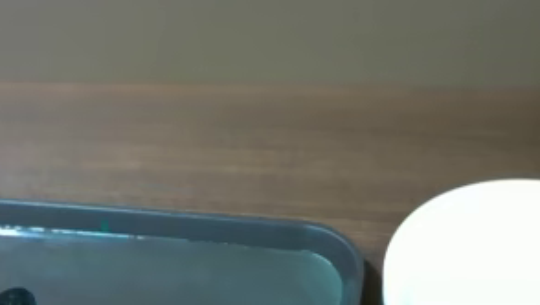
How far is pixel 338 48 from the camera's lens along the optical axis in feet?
2.017

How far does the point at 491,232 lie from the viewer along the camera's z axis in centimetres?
38.3

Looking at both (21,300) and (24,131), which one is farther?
(24,131)

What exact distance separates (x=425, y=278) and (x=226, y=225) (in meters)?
0.139

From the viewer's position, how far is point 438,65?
1.970 ft

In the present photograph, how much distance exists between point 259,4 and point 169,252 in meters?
0.297

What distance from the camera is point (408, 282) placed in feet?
1.133

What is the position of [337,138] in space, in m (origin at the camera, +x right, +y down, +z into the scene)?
(0.062, -0.013, 0.541)

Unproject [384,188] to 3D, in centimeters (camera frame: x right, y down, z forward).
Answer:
(9.1, 2.7, 46.3)

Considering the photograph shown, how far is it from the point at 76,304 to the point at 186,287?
66 millimetres

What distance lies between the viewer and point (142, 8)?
639 mm

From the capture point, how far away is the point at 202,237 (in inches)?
16.68

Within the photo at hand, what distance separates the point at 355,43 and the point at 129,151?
0.248m

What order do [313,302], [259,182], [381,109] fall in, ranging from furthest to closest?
[381,109] > [259,182] > [313,302]

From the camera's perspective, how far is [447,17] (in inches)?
22.56

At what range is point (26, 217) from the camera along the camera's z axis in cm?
45.8

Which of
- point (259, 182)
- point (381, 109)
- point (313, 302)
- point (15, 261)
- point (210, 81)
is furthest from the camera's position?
point (210, 81)

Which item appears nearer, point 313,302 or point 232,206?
point 313,302

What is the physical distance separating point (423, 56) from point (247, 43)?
187mm

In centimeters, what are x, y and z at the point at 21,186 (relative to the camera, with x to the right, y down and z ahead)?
(-20.4, 2.7, 51.8)

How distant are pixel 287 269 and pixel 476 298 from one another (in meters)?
0.118

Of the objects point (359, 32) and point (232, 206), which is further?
point (359, 32)

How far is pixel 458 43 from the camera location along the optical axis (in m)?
0.584
